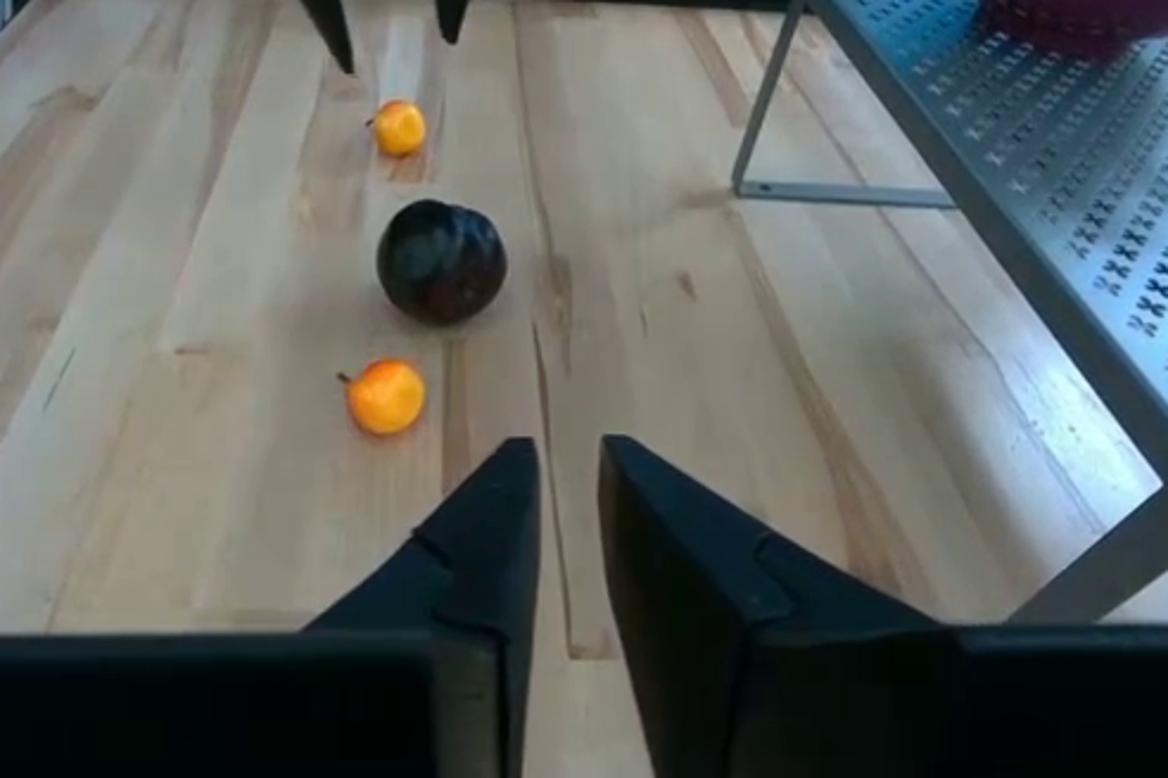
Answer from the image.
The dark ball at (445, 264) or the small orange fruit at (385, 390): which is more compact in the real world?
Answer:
the small orange fruit
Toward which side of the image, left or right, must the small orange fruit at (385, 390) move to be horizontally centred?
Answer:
right
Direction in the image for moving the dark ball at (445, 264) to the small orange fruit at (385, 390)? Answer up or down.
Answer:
down
